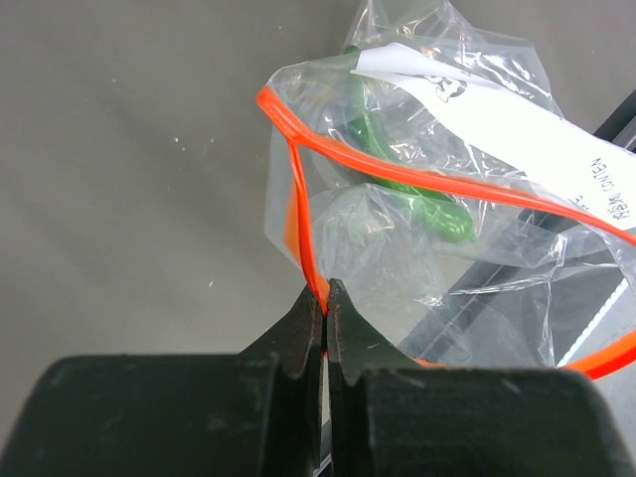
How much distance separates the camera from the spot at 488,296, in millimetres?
Looks like 346 mm.

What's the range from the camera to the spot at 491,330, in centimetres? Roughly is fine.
The depth is 35 cm.

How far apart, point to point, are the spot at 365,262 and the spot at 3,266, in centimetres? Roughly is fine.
My estimate is 22 cm.

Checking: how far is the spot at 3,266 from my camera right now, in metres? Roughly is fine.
Maybe 0.21 m.

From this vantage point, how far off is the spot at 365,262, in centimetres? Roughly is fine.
The camera is 28 cm from the spot at 365,262.

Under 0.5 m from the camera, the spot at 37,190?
yep

